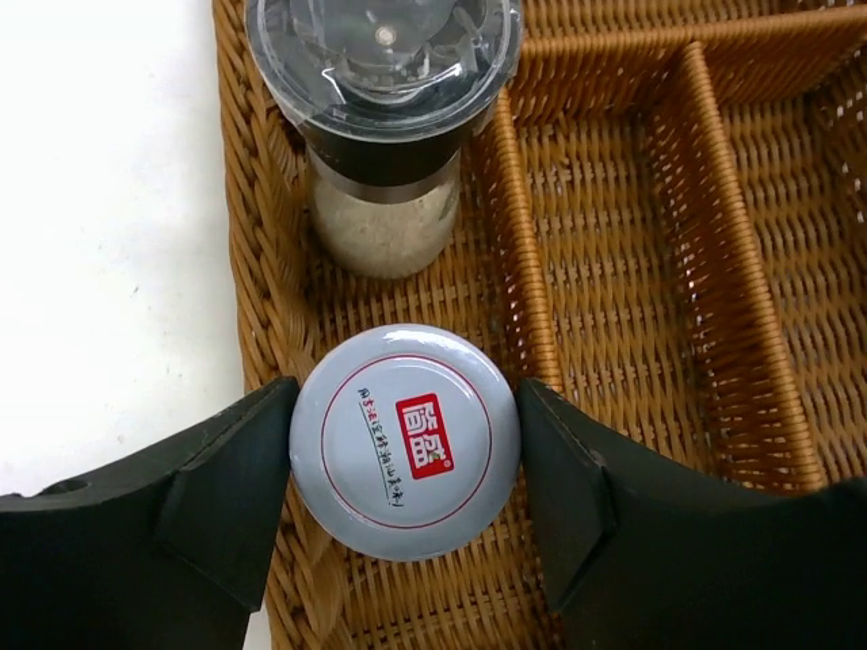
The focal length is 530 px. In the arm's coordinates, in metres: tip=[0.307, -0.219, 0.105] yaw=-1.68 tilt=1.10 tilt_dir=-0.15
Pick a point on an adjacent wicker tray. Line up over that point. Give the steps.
Adjacent wicker tray: at (606, 267)
Going straight down, the gripper lands at: (406, 391)
Offset right in the picture ~ 0.096 m
Offset up in the picture ~ 0.067 m
Picture right, in the arm's axes = (cos(yaw), sin(yaw)) = (cos(-1.68), sin(-1.68)) = (-0.109, -0.994)
Picture up, in the arm's axes = (-sin(yaw), cos(yaw)) = (0.994, -0.109)
Move = offset right * picture right + offset up * picture up = 0.096 * (-0.109, -0.994) + 0.067 * (0.994, -0.109) = (0.056, -0.103) m
Goal = tip + move = (0.307, -0.219) + (0.056, -0.103) = (0.363, -0.322) m
Length of the move = sqrt(0.056**2 + (-0.103)**2) = 0.117 m
Lined up before moving (within 0.02 m)? 0.117 >= 0.02, so no
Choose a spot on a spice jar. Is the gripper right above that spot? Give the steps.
Spice jar: at (384, 81)
Going straight down, the gripper lands at: (406, 391)
Offset right in the picture ~ -0.007 m
Offset up in the picture ~ 0.063 m
Picture right, in the arm's axes = (cos(yaw), sin(yaw)) = (cos(-1.68), sin(-1.68)) = (-0.109, -0.994)
Picture up, in the arm's axes = (-sin(yaw), cos(yaw)) = (0.994, -0.109)
Move = offset right * picture right + offset up * picture up = -0.007 * (-0.109, -0.994) + 0.063 * (0.994, -0.109) = (0.063, 0.000) m
Goal = tip + move = (0.307, -0.219) + (0.063, 0.000) = (0.370, -0.219) m
Length of the move = sqrt(0.063**2 + 0.000**2) = 0.063 m
Lined up (within 0.02 m)? 0.063 >= 0.02, so no
